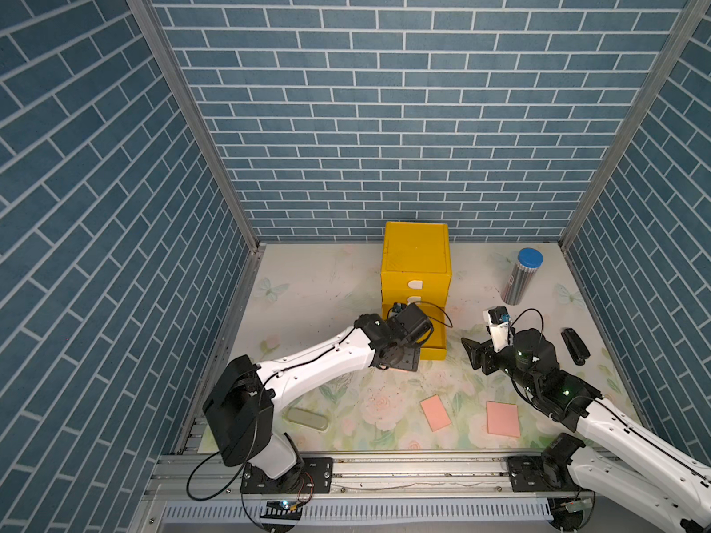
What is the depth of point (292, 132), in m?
0.94
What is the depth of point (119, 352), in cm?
66.1
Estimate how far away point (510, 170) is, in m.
1.04
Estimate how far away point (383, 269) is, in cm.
87.0
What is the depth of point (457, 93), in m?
0.86
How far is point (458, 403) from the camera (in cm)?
86.4
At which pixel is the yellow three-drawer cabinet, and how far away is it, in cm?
(416, 268), 87.1 cm
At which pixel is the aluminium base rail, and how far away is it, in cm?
(169, 479), 75.8 cm
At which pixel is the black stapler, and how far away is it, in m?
(579, 352), 0.925 m
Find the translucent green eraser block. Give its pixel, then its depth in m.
(299, 417), 0.813 m
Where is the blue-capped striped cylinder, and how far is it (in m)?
(518, 283), 0.982 m
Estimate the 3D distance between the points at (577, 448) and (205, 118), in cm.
121.1
